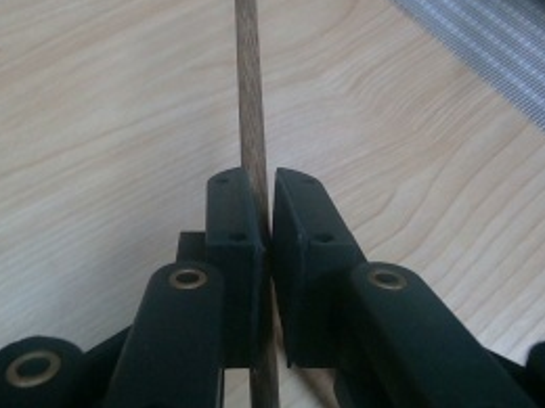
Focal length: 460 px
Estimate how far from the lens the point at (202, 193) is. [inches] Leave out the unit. 6.8
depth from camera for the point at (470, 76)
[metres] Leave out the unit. 0.225
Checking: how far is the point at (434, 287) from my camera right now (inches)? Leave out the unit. 6.9
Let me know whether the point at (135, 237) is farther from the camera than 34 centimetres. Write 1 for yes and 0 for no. 0
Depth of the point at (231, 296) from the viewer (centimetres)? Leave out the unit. 8.0
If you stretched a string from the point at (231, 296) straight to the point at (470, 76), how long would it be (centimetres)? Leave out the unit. 19.2
